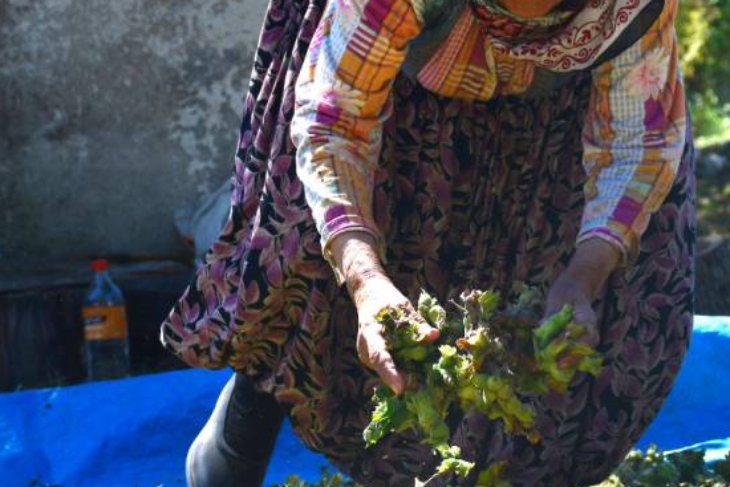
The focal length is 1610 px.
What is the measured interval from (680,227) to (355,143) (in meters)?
0.69

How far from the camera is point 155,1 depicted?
19.0 feet

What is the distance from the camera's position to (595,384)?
3135mm

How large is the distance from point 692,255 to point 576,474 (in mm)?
487

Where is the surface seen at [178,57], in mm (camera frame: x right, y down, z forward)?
(-673, -671, 5824)

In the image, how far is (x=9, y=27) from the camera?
5781 mm

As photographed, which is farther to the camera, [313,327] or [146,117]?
[146,117]

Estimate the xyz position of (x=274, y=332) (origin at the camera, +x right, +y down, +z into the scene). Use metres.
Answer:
(-0.18, 0.17, 3.15)

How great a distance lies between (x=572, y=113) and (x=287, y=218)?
59cm

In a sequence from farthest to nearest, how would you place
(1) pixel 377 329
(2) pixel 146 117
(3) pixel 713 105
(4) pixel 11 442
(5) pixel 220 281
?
1. (3) pixel 713 105
2. (2) pixel 146 117
3. (4) pixel 11 442
4. (5) pixel 220 281
5. (1) pixel 377 329

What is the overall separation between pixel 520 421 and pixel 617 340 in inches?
17.3

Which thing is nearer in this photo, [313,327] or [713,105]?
[313,327]

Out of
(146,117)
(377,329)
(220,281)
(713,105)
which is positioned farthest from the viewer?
(713,105)

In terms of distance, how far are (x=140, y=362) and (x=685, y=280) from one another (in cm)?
276

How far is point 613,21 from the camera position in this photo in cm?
267

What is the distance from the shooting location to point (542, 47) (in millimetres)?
2720

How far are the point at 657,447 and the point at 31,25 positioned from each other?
9.41ft

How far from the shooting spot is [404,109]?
10.1 feet

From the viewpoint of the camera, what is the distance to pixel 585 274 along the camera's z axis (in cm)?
288

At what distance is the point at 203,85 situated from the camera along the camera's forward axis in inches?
230

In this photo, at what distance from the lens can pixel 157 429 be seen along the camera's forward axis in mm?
4342

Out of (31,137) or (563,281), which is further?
(31,137)

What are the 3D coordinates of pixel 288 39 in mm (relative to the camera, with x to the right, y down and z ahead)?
(-152, -408, 3213)
